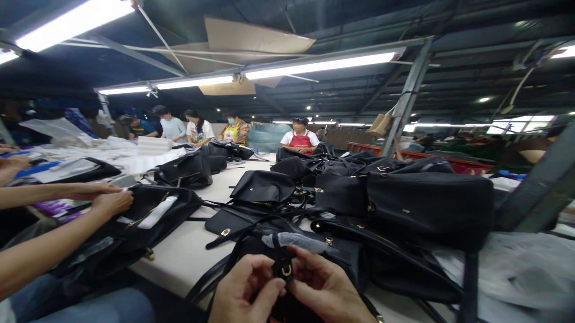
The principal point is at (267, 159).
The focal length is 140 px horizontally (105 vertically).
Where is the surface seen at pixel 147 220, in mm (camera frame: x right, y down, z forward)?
(-327, 221, 387)

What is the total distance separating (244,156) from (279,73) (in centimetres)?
106.0

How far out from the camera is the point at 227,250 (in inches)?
15.30

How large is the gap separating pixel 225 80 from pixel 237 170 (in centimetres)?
128.5

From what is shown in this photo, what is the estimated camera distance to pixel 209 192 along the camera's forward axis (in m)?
0.756

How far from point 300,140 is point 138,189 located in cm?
165.1

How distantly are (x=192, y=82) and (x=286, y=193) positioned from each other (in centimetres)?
194.1

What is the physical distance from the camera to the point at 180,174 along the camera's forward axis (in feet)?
2.510

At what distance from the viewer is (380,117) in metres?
1.106

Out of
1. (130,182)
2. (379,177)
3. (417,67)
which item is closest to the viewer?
(379,177)

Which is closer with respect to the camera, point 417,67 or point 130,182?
point 130,182

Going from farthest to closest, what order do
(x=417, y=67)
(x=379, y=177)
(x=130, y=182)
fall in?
(x=417, y=67) > (x=130, y=182) > (x=379, y=177)

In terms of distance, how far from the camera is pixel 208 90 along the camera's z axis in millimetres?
1682

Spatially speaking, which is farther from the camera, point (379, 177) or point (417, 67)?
point (417, 67)

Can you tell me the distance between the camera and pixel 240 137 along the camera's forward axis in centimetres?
197.0

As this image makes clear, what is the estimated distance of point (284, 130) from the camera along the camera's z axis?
305.7cm

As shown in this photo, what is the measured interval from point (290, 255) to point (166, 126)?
3061 millimetres

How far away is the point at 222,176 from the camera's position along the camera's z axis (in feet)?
3.255

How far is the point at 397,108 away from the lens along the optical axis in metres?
1.075

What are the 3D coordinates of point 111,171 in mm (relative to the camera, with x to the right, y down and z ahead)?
(-1048, 104, 953)

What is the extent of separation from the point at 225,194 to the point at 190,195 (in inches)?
9.19

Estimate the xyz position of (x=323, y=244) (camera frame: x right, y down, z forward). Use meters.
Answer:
(0.093, 0.185, 0.233)
